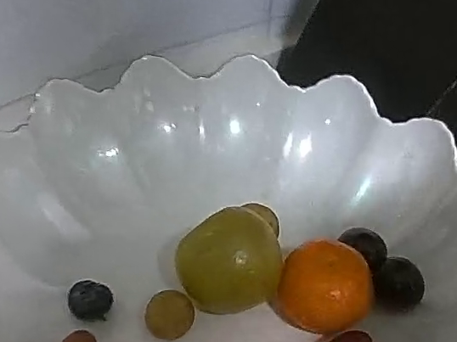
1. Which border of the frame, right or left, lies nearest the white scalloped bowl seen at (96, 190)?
left
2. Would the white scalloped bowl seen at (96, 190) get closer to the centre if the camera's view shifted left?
yes
